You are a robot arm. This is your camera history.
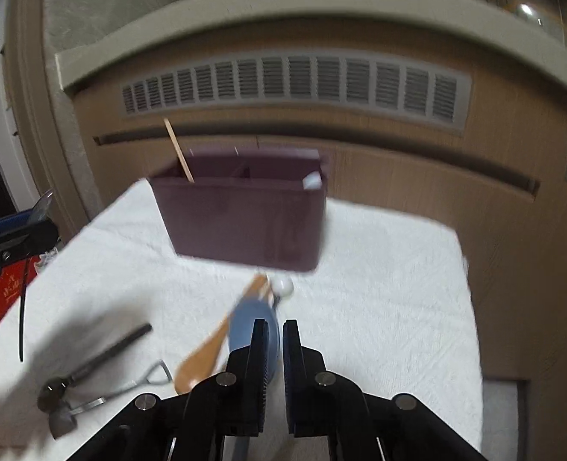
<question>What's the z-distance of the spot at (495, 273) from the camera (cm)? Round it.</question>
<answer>34</answer>
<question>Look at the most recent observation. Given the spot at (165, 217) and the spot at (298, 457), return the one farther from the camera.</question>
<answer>spot at (165, 217)</answer>
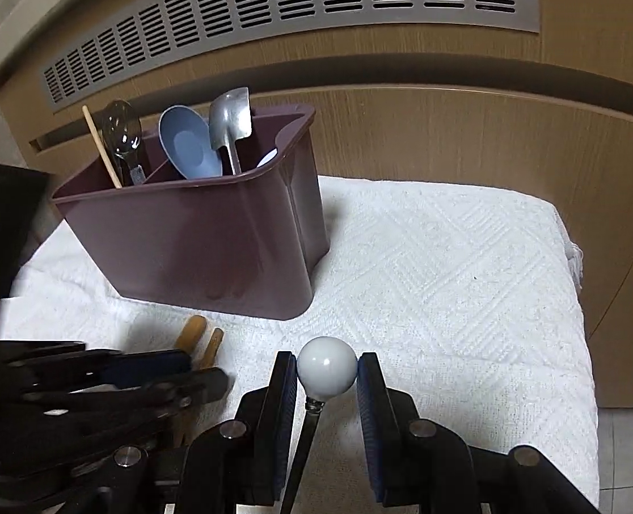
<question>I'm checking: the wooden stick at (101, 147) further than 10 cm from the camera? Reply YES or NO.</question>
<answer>YES</answer>
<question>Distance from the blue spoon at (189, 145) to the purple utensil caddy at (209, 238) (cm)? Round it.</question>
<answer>8</answer>
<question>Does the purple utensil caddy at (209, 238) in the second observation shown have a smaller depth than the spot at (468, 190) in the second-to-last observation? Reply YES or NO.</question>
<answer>YES</answer>
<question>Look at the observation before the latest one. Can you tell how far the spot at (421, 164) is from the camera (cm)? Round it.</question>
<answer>32</answer>
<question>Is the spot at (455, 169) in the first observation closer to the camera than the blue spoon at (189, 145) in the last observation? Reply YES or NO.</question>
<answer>NO</answer>
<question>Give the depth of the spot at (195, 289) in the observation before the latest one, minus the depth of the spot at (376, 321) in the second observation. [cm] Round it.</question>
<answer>6</answer>
